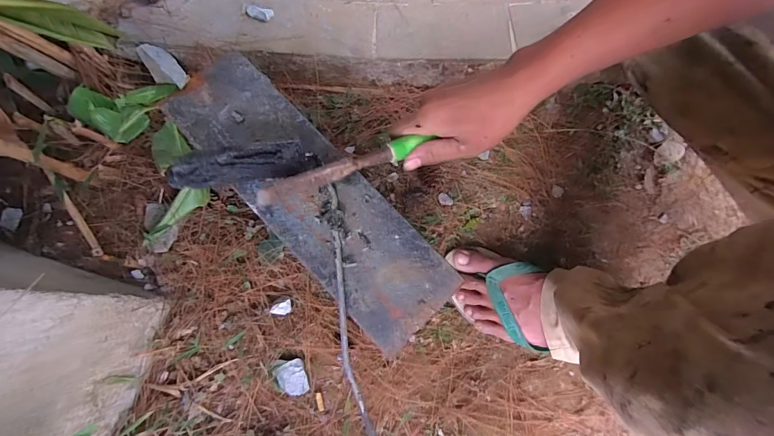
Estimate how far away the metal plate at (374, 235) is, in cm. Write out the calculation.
Edge pixels: (201, 73), (427, 320)
Actual span ≈ 32.4 cm
Span in pixels = √((427 − 201)² + (320 − 73)²) = 335 px
Focal length ≈ 390 px
Depth = focal length × actual span ÷ span in pixels = 390 × 32.4 ÷ 335 = 37.7 cm
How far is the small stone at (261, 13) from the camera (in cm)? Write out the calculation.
Edge pixels: (244, 9), (274, 16)
Actual span ≈ 4.6 cm
Span in pixels = √((274 − 244)² + (16 − 9)²) = 31 px
Depth = focal length × actual span ÷ span in pixels = 390 × 4.6 ÷ 31 = 57.9 cm
